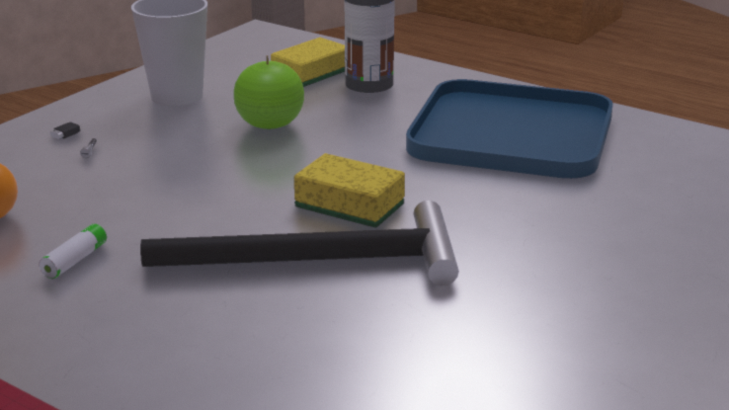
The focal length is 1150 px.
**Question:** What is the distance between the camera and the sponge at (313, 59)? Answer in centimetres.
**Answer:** 140.4 centimeters

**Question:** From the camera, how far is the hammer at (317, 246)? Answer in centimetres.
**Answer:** 101.8 centimeters

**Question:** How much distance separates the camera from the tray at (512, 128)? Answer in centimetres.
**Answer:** 128.5 centimeters

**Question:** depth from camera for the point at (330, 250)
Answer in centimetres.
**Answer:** 101.9 centimeters

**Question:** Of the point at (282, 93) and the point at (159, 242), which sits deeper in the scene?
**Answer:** The point at (282, 93)

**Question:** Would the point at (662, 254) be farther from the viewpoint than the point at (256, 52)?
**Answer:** No

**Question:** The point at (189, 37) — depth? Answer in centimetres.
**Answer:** 131.3 centimeters

